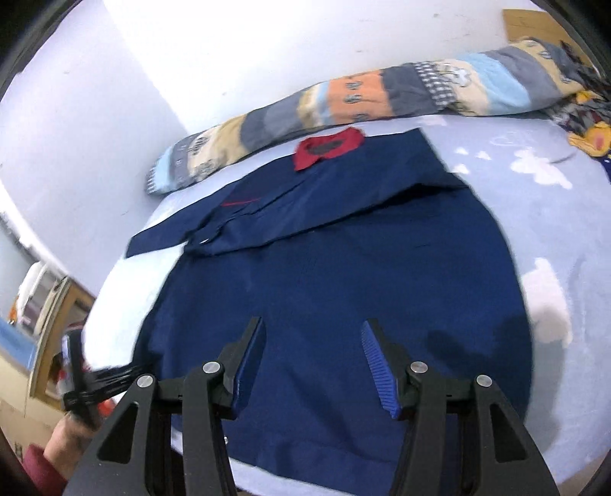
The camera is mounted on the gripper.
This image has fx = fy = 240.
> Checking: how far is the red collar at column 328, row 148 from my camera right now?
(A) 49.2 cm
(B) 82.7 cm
A
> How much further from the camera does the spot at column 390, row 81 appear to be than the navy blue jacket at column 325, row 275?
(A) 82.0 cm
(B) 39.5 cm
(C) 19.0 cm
C
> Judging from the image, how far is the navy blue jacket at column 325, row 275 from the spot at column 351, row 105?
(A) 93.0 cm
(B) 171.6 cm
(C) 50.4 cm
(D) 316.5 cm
C
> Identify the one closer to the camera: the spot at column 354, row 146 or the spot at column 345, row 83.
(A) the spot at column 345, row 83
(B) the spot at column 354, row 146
B
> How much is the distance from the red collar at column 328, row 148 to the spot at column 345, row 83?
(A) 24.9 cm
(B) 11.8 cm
A
